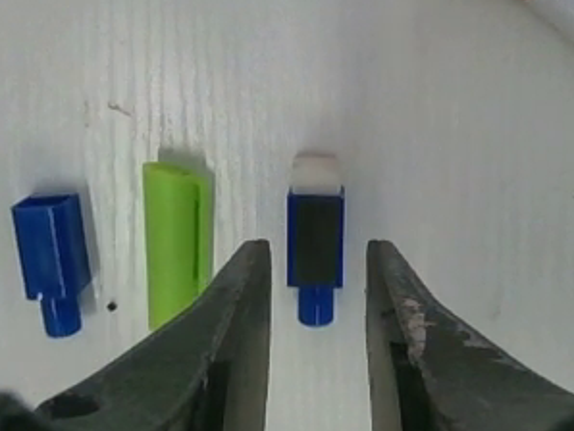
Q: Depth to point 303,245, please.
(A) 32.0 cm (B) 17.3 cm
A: B
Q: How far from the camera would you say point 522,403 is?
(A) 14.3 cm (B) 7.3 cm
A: B
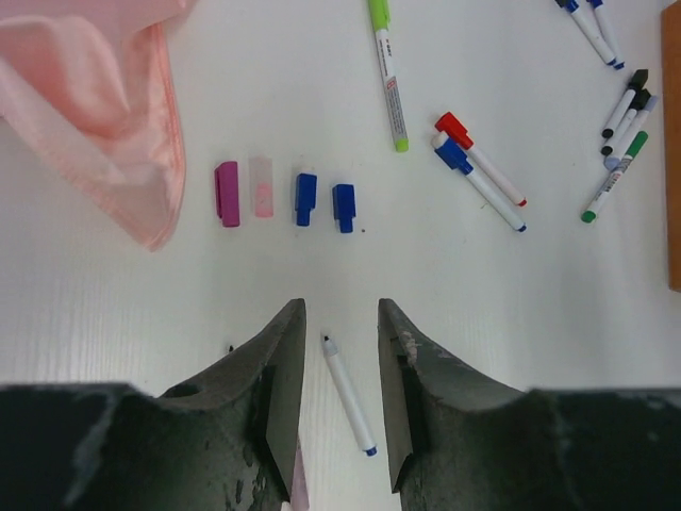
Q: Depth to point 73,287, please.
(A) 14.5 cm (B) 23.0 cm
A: B
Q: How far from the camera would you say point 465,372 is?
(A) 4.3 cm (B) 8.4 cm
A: B
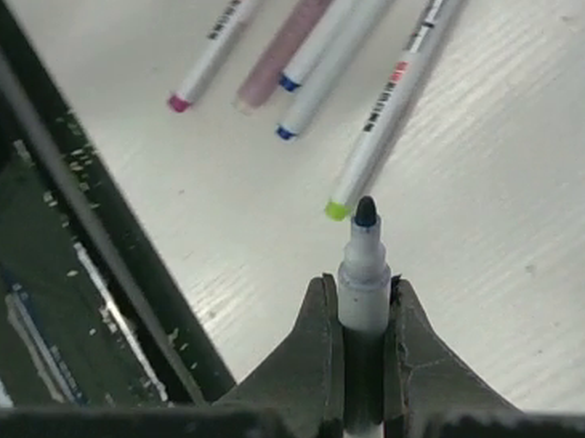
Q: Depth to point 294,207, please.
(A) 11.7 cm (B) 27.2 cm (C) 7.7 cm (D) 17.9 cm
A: B
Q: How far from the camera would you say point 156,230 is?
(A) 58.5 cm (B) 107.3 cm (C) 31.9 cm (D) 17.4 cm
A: C
